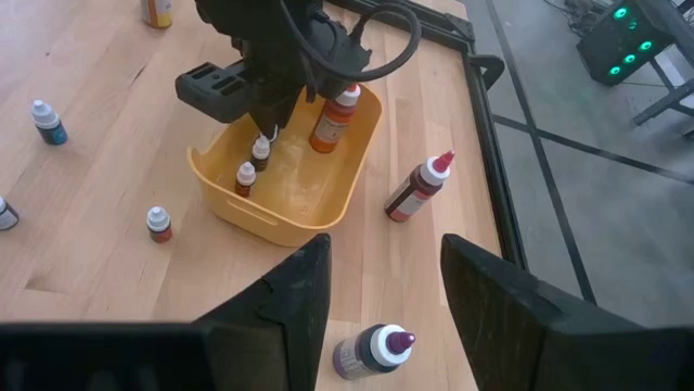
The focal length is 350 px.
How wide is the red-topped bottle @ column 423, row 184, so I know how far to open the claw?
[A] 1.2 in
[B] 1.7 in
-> [A]
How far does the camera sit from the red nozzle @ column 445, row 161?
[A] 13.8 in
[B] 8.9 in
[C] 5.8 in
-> [A]
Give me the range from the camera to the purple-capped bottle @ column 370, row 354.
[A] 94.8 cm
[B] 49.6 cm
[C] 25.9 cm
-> [C]
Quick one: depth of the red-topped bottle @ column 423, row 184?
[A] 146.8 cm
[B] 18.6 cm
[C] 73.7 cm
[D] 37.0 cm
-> [D]
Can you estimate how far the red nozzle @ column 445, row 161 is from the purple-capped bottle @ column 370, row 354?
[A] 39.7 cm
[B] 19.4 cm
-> [B]
